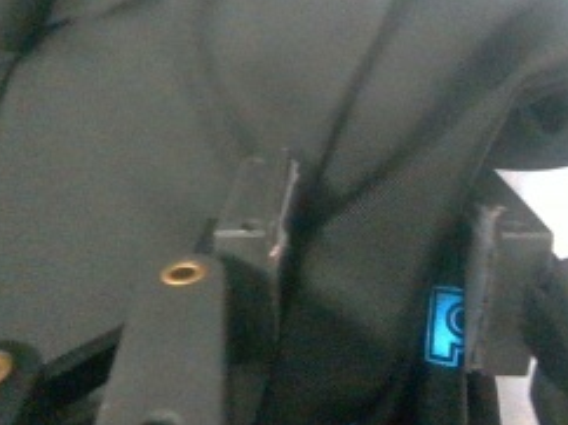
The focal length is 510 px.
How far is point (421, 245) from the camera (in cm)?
8.8
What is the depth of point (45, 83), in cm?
14.7
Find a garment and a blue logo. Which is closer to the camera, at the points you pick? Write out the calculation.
Garment: pixel (278, 19), depth ≈ 12.6 cm
Blue logo: pixel (447, 313), depth ≈ 8.4 cm
Depths: 8.4 < 12.6
Answer: blue logo
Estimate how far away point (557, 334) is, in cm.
6.5
